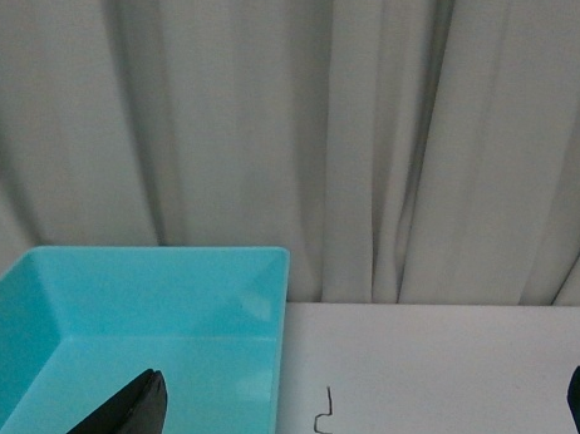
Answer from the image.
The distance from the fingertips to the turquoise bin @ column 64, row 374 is 441 millimetres.
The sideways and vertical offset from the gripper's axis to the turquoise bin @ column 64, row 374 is 241 millimetres left and 247 millimetres down.
